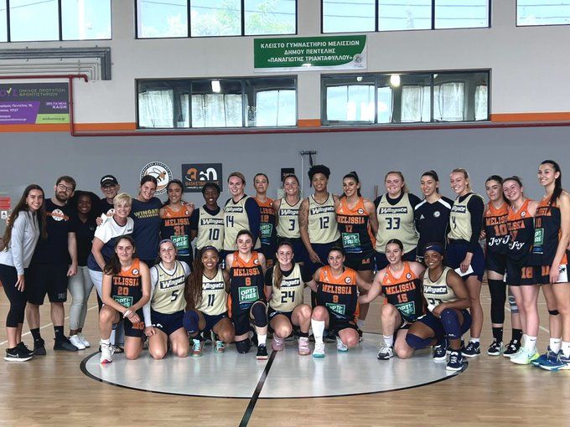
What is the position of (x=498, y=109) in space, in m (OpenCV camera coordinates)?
(3.69, -1.80, 10.17)

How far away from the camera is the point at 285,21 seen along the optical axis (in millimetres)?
10656

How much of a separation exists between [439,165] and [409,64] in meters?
1.85

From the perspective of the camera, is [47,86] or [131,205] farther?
[47,86]

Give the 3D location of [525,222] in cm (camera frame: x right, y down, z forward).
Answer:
(187, 7, 455)

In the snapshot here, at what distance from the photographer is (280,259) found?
16.5 ft

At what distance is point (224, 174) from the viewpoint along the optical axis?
10.7m

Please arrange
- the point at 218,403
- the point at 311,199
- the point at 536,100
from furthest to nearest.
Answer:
the point at 536,100 → the point at 311,199 → the point at 218,403

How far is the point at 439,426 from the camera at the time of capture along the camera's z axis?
322cm

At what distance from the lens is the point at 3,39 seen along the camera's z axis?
1105 centimetres

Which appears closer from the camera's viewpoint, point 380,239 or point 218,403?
point 218,403

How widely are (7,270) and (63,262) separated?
0.49m

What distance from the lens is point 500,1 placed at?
33.4ft

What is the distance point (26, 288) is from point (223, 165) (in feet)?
19.6

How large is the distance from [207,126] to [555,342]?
25.1 feet

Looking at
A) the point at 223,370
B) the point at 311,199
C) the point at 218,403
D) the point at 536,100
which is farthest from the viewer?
the point at 536,100

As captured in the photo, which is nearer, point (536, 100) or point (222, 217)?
point (222, 217)

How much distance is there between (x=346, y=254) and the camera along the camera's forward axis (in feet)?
17.8

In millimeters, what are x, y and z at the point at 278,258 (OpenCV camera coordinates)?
(-54, 384, 5039)

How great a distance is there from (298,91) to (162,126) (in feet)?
8.50

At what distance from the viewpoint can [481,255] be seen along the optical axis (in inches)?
190

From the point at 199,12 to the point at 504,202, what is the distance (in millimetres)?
7745

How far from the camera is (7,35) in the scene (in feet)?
36.2
